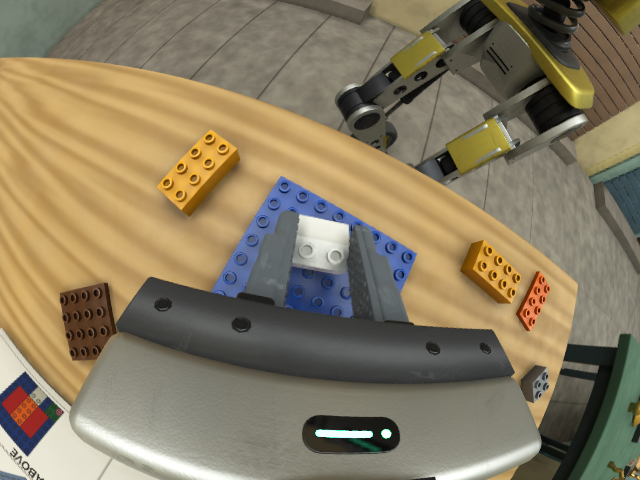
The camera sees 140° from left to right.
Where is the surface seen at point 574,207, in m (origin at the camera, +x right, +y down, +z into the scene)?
(1.917, -0.245, 1.288)

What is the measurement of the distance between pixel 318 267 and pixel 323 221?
3.2 centimetres

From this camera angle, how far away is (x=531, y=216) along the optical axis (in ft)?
3.83

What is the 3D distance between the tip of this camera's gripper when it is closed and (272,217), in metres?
0.06

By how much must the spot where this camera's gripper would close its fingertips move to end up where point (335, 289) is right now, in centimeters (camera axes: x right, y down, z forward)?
(1.0, 4.1, 3.8)

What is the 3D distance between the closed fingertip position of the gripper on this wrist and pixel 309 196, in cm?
5.8

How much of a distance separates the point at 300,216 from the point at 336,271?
4.1 cm

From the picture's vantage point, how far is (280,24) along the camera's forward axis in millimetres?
1171

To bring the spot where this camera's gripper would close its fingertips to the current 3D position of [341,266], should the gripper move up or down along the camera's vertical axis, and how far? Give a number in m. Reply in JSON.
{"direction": "down", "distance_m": 0.019}

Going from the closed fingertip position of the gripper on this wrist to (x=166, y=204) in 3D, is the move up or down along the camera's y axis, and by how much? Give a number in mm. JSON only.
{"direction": "up", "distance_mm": 25}

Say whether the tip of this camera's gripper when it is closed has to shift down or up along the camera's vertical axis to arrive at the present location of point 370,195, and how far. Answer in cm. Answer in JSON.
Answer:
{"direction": "up", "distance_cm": 3.3}

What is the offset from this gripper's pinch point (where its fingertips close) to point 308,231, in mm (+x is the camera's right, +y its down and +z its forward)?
(-9, -1, -3)

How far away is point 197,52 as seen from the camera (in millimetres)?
1059

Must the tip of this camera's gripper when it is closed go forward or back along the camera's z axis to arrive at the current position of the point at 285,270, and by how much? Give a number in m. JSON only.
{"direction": "back", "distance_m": 0.053}

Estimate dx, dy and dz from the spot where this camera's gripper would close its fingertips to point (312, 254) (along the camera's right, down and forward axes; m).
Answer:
(-0.006, 0.012, -0.012)

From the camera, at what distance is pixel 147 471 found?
0.03 m

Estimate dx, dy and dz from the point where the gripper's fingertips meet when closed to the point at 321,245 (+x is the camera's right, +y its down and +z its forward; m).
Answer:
(-0.001, 0.007, -0.006)

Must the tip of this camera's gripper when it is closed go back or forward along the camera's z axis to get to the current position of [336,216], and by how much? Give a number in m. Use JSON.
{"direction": "forward", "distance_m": 0.048}

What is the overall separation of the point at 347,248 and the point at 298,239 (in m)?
0.03

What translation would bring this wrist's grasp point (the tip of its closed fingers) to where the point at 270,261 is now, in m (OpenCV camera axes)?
(-0.021, 0.013, -0.052)
